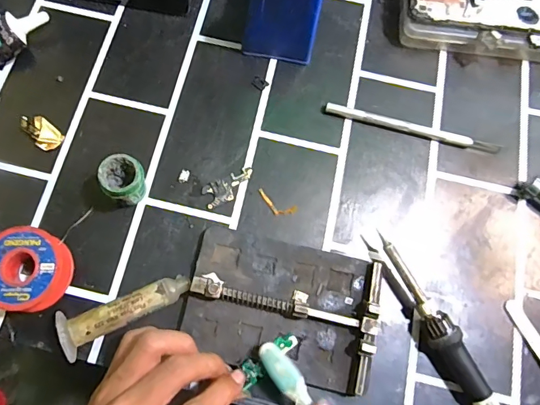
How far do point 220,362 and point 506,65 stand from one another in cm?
34.4

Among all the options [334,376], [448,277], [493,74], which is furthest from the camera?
[493,74]

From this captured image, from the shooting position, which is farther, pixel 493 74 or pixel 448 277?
pixel 493 74

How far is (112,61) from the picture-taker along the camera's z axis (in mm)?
348

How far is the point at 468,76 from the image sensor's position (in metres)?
0.385

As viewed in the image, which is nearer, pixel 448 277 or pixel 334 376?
pixel 334 376

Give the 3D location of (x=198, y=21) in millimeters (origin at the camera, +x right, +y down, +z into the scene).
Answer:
(-64, -159, 371)

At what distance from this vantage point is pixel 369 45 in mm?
383

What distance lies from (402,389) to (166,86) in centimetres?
28.4

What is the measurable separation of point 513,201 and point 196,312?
25.6cm

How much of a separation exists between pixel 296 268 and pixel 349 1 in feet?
0.811

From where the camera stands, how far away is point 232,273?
30.5 centimetres

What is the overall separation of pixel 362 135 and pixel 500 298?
0.155 metres

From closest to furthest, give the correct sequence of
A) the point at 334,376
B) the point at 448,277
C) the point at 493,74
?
the point at 334,376 < the point at 448,277 < the point at 493,74

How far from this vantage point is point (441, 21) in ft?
1.193

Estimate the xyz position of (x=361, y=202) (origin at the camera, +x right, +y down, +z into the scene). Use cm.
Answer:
(6.8, 0.0, 33.9)

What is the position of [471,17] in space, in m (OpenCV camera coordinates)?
(0.161, -0.150, 0.364)

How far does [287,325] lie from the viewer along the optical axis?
0.988ft

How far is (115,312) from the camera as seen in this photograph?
0.275 meters

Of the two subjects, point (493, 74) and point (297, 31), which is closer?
point (297, 31)

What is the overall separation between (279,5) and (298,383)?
261 mm

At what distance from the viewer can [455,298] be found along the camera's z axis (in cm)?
32.8

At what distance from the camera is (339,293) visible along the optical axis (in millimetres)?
312
